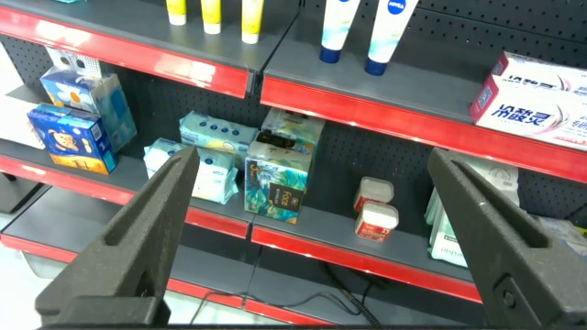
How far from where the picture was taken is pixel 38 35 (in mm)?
461

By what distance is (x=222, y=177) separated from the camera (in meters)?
0.686

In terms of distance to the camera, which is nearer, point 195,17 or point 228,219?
point 195,17

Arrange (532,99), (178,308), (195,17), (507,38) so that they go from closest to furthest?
(532,99) < (195,17) < (507,38) < (178,308)

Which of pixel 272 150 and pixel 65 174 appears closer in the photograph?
pixel 272 150

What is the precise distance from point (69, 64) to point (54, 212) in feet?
2.043

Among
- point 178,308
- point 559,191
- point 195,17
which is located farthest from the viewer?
point 178,308

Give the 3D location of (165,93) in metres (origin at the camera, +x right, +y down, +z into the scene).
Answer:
(-0.372, -0.218, 0.856)

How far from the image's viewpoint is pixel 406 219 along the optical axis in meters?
0.806

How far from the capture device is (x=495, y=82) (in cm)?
40.6

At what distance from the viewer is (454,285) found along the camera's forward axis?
71.2 centimetres

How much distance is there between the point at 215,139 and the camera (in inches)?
30.06

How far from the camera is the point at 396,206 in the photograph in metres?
0.836

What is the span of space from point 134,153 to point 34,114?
8.81 inches

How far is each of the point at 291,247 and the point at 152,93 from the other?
591mm

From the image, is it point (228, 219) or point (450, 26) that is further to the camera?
point (228, 219)

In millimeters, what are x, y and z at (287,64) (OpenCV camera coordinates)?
(-12, -163, 463)

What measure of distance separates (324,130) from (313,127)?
0.452ft

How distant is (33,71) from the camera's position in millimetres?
881

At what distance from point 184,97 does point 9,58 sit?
20.86 inches

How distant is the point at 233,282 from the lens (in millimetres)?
974

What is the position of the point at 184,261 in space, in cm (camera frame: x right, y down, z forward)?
(-36.9, 30.8, 99.9)

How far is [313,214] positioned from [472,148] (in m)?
0.423
